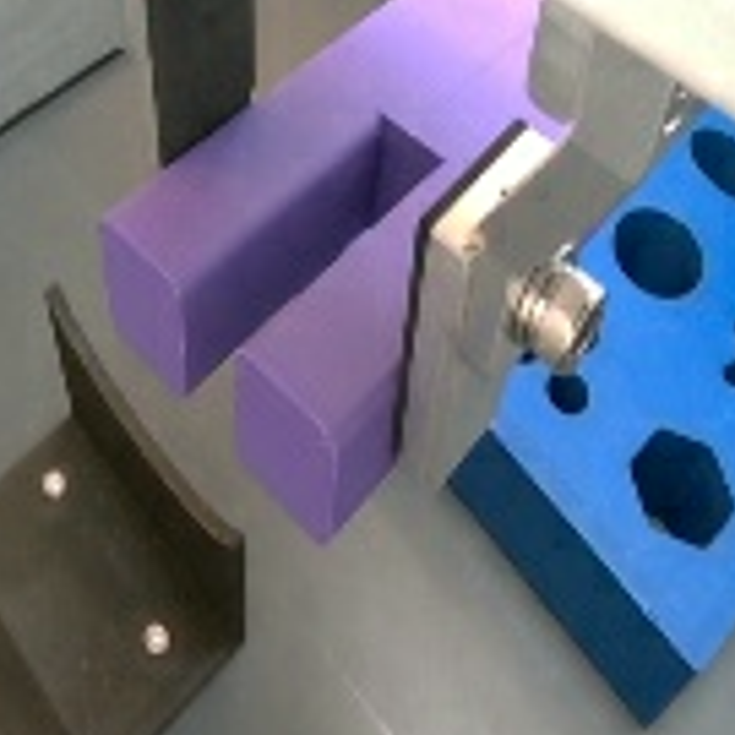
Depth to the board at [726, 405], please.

38.8cm

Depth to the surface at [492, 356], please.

11.3cm

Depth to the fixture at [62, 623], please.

34.7cm

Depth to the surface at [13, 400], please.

40.1cm

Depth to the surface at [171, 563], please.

36.5cm

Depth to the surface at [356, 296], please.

13.1cm

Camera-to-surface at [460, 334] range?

11.0cm

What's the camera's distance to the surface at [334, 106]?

15.6cm

